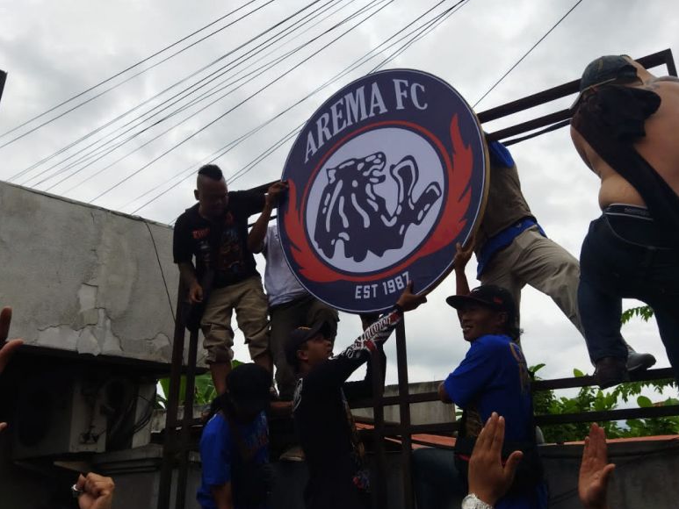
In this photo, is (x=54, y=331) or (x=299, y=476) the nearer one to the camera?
(x=299, y=476)

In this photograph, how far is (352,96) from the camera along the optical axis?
184 inches

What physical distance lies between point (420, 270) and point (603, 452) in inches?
78.8

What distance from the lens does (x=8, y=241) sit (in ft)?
20.7

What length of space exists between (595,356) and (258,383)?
1.67 metres

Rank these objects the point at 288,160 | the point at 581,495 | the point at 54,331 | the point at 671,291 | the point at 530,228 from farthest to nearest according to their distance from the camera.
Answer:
the point at 54,331 → the point at 288,160 → the point at 530,228 → the point at 671,291 → the point at 581,495

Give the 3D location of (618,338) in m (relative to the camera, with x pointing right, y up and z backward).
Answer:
(1.18, -0.35, -3.27)

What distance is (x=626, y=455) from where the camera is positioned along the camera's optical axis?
3480mm

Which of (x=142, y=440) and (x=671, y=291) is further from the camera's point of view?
(x=142, y=440)

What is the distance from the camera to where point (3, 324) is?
1571mm

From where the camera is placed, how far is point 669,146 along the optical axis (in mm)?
3236

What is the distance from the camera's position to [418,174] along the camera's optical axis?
4.20 m

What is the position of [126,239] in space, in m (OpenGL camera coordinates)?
(-1.94, 0.14, -6.98)

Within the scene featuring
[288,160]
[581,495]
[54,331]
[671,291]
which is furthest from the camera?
[54,331]

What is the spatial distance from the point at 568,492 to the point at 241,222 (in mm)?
2714

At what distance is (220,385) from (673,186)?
2.95m

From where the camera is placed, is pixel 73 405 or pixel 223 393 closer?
pixel 223 393

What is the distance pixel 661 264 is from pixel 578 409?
7.24 m

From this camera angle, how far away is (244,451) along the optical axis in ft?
13.3

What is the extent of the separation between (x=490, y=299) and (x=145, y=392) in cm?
443

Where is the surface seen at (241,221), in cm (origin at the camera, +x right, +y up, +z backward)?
(-66, 22, -520)

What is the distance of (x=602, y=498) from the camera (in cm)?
193

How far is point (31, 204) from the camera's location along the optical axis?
6.53m
